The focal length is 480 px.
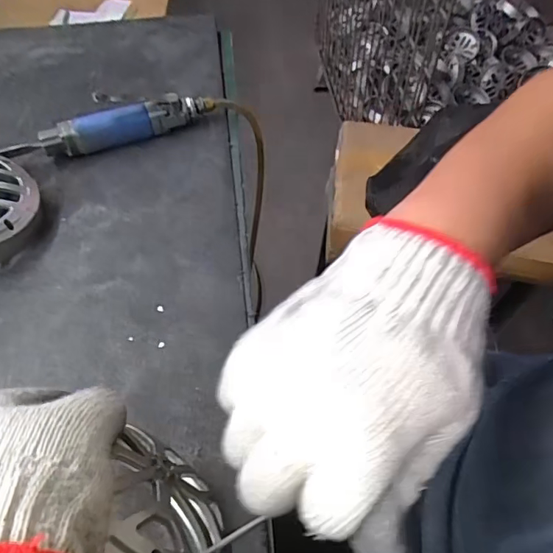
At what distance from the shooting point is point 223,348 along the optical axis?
367 mm

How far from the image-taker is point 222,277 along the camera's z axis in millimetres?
406

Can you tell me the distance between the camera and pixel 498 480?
258mm

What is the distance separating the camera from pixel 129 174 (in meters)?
0.47

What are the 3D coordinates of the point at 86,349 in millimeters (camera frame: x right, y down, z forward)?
(-147, 57, 367)

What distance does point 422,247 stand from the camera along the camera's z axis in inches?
8.53

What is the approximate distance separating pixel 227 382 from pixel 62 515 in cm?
9.1

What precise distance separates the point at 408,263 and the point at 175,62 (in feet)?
1.52

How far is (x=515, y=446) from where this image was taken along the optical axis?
265 mm

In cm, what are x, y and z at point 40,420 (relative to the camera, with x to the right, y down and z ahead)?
(-9.3, 5.7, 18.5)

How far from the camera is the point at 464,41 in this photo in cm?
153.7

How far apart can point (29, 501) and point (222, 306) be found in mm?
246

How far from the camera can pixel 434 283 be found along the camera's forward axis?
8.14 inches

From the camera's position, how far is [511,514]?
0.23 metres

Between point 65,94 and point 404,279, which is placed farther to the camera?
point 65,94

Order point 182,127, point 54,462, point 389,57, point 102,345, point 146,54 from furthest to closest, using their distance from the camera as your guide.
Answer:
point 389,57, point 146,54, point 182,127, point 102,345, point 54,462

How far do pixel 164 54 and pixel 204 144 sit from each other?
161 millimetres

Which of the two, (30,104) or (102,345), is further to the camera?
(30,104)

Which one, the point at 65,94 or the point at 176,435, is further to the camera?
the point at 65,94

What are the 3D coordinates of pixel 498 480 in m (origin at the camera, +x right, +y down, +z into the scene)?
(0.123, 0.114, 0.258)

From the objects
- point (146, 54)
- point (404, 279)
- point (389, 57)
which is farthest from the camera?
point (389, 57)

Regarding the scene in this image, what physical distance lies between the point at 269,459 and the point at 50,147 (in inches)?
15.91

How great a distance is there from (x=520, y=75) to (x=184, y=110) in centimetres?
135.6
